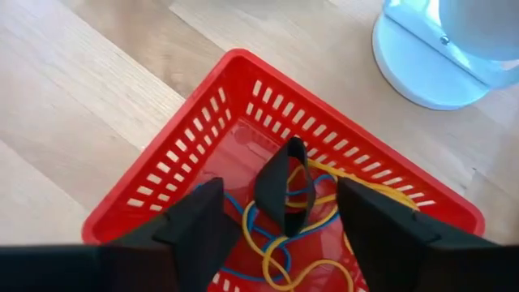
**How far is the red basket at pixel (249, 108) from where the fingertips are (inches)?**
The distance from the fingertips to the red basket at pixel (249, 108) is 3.0 in.

